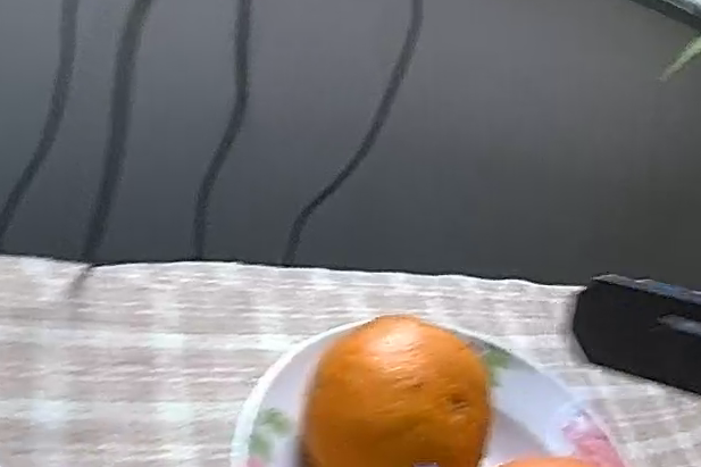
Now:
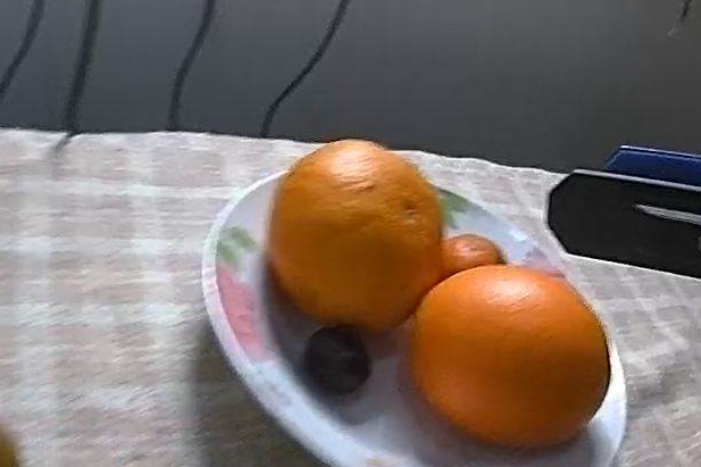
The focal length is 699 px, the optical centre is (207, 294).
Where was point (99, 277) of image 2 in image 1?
[120, 452]
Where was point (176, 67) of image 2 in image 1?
[202, 175]
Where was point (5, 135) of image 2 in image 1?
[18, 268]
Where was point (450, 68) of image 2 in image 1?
[489, 167]
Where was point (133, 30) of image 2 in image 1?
[158, 129]
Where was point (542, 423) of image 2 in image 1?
out of view
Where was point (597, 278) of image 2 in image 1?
[635, 415]
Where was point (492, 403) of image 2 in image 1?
out of view
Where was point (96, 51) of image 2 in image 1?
[118, 150]
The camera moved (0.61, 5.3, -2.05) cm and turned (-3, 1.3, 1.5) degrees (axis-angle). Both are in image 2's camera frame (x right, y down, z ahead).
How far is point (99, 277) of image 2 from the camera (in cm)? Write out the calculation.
Match in image 1: (120, 452)
Lens distortion: small
With the camera's turn undone = (120, 452) rotated by (3, -1.3, -1.5) degrees = (109, 417)
Disparity in y = 417 − 277 = 140 px
Pixels from centre = 417 − 294 = 123 px
Depth = (focal length × move down − pixels from centre × move ahead) ÷ disparity = (699 × 5.3 − 123 × (-2.05)) ÷ 140 = (3704.7 − (-252.15)) ÷ 140 = 3956.85 ÷ 140 = 28.3 cm
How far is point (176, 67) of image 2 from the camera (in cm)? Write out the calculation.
Match in image 1: (202, 175)
Lens distortion: too large to triangulate
Depth by eye ≈ 48.1 cm
